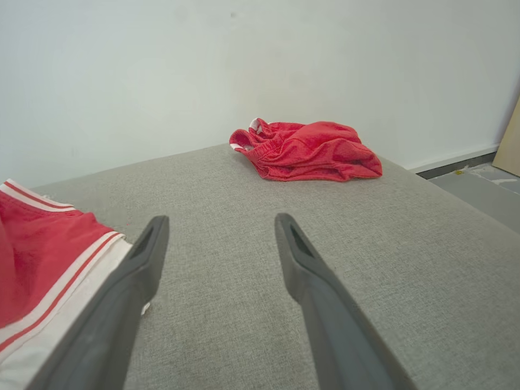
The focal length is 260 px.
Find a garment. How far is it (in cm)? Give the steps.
Position in the image: (316, 150)
Endpoints: (232, 148), (375, 154)
Size in pixels = sqrt((375 - 232)**2 + (154 - 148)**2) = 143 px
True size ~ 18.6 cm
Depth = focal length * true size / size in pixels = 260 * 18.6 / 143 = 33.8 cm
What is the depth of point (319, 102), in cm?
65.6
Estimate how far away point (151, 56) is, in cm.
52.6
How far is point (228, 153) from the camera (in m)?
0.439
